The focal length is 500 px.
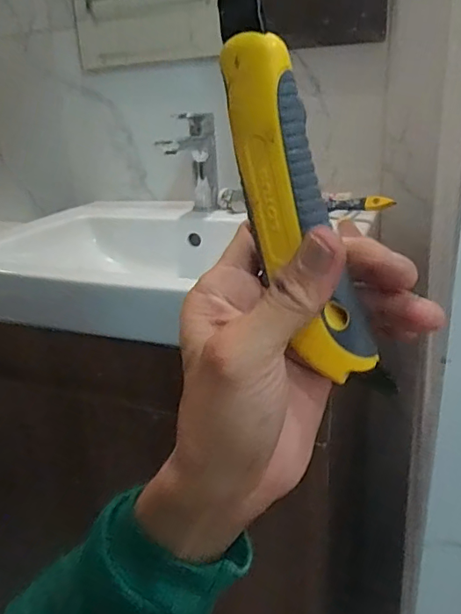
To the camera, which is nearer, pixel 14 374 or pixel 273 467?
pixel 273 467

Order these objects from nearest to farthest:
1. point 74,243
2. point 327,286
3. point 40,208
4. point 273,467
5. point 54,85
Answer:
point 327,286, point 273,467, point 74,243, point 54,85, point 40,208

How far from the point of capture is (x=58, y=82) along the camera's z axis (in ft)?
3.221

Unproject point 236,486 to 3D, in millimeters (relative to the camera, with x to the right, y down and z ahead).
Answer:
(2, 72, 207)

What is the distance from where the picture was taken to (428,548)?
1.160 feet

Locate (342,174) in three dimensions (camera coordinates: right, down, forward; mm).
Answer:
(183, -218, 815)

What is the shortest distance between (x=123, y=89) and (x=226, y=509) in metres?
0.850

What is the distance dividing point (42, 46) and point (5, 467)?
0.811 meters

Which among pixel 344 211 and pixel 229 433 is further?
pixel 344 211

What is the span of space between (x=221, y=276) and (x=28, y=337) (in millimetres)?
621

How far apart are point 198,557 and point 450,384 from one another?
0.174 metres

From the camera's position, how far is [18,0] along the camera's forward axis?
937 millimetres

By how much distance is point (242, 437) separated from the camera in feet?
0.640

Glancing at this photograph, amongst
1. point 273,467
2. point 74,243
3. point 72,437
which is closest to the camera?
point 273,467

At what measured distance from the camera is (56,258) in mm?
793

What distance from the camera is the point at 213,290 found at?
0.223 meters

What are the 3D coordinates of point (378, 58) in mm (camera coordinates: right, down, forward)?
(227, -381, 756)

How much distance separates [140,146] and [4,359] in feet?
1.528

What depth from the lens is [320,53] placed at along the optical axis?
74.3cm

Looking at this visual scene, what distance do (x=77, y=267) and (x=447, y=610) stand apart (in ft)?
2.148

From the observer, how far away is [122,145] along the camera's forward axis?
944 mm

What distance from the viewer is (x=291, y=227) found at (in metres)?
0.199
